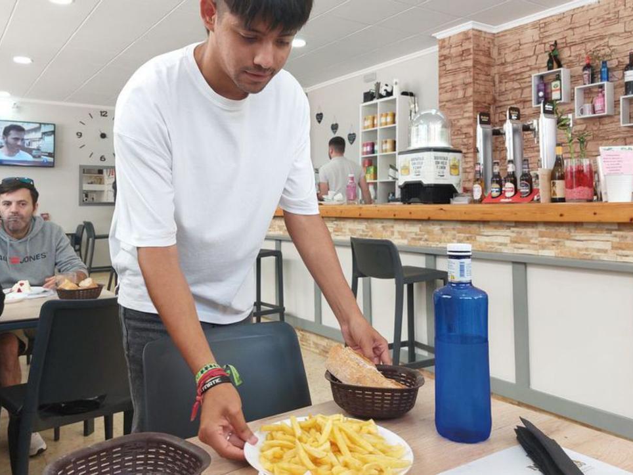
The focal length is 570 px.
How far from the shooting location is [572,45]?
4.97 m

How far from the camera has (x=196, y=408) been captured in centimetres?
82

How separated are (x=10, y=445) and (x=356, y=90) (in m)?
6.20

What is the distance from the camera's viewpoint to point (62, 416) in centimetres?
180

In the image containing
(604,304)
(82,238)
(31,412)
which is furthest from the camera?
(82,238)

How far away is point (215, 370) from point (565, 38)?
16.8 feet

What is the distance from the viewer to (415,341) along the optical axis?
3.29 m

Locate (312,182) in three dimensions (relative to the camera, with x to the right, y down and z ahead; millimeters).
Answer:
(-9, -129, 1341)

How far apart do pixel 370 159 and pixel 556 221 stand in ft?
15.4

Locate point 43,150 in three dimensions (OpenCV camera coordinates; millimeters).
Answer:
(-3990, -1268, 8163)

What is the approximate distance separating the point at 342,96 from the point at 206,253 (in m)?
6.60

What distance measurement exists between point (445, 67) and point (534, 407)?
155 inches

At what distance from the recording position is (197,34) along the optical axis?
17.7 ft

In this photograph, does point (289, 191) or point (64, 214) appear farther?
point (64, 214)

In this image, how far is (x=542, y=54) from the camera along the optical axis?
5183mm

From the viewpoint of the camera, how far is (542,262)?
2575 mm

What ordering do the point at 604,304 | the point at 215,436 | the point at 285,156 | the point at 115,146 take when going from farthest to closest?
1. the point at 604,304
2. the point at 285,156
3. the point at 115,146
4. the point at 215,436

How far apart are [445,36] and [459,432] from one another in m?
5.42

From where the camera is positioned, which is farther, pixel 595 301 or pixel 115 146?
pixel 595 301

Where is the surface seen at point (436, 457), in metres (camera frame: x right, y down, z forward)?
(0.16, 0.30, 0.78)

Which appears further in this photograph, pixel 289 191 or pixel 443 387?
pixel 289 191

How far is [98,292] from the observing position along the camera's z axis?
2.23 meters

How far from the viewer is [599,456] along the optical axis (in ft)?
2.58
